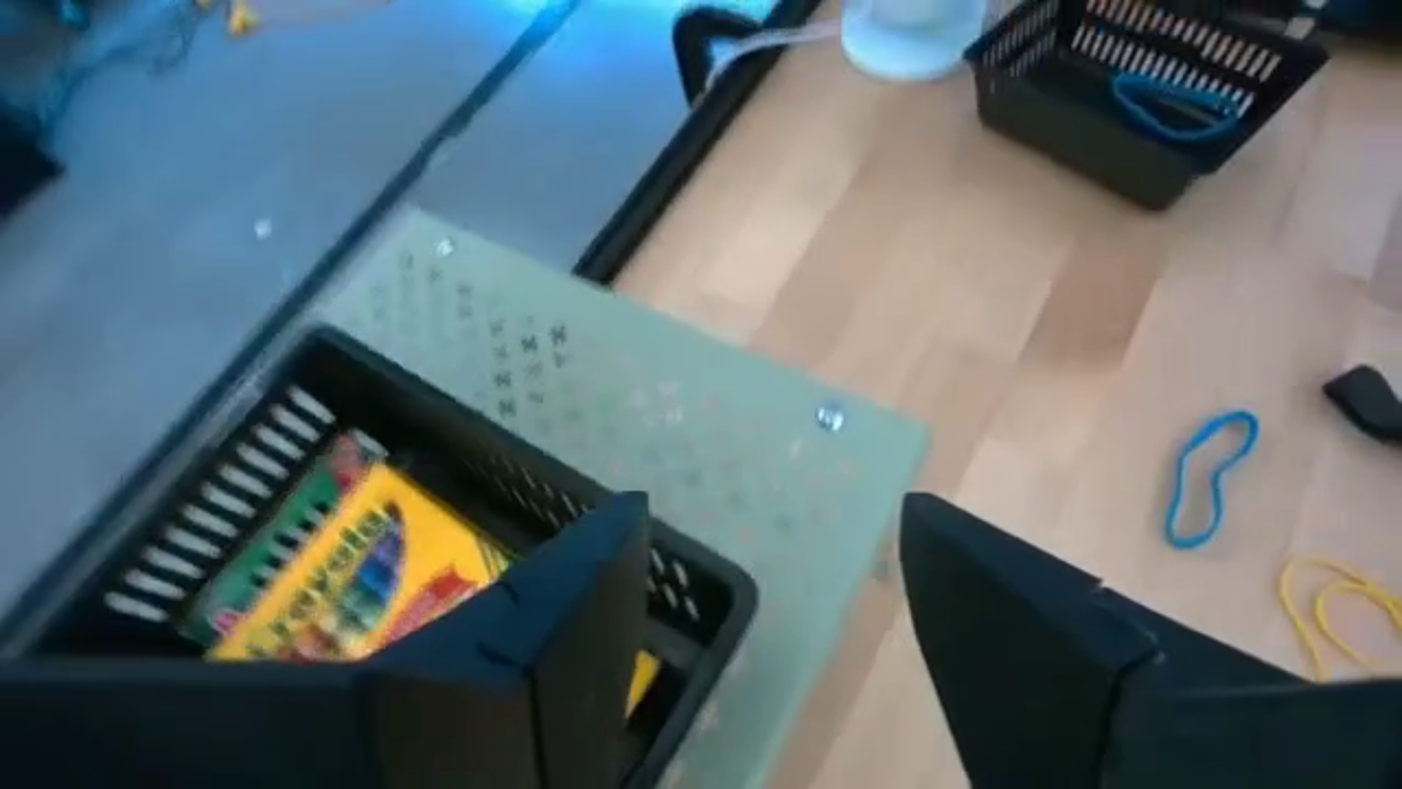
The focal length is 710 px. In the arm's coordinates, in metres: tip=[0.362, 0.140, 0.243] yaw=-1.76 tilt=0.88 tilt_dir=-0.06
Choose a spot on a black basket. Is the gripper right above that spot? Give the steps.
Black basket: pixel (244, 470)
Where the gripper would land: (801, 649)
Gap right in the picture ≈ -0.156 m
Gap up in the picture ≈ 0.047 m
Picture right, in the arm's axes = (cos(yaw), sin(yaw)) = (cos(-1.76), sin(-1.76)) = (-0.188, -0.982)
Picture up, in the arm's axes = (-sin(yaw), cos(yaw)) = (0.982, -0.188)
Move = gap right × picture right + gap up × picture up = -0.156 × (-0.188, -0.982) + 0.047 × (0.982, -0.188) = (0.075, 0.144) m
Target = tip + move = (0.362, 0.140) + (0.075, 0.144) = (0.437, 0.284) m
Distance to move = √(0.075² + 0.144²) = 0.162 m
Lined up (within 0.02 m)? 0.162 ≥ 0.02, so no
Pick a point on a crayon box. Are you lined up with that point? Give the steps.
Crayon box: pixel (362, 557)
Where the gripper would land: (801, 649)
Gap right in the picture ≈ -0.124 m
Gap up in the picture ≈ 0.025 m
Picture right, in the arm's axes = (cos(yaw), sin(yaw)) = (cos(-1.76), sin(-1.76)) = (-0.188, -0.982)
Picture up, in the arm's axes = (-sin(yaw), cos(yaw)) = (0.982, -0.188)
Move = gap right × picture right + gap up × picture up = -0.124 × (-0.188, -0.982) + 0.025 × (0.982, -0.188) = (0.048, 0.117) m
Target = tip + move = (0.362, 0.140) + (0.048, 0.117) = (0.410, 0.257) m
Distance to move = √(0.048² + 0.117²) = 0.126 m
Lined up (within 0.02 m)? 0.126 ≥ 0.02, so no
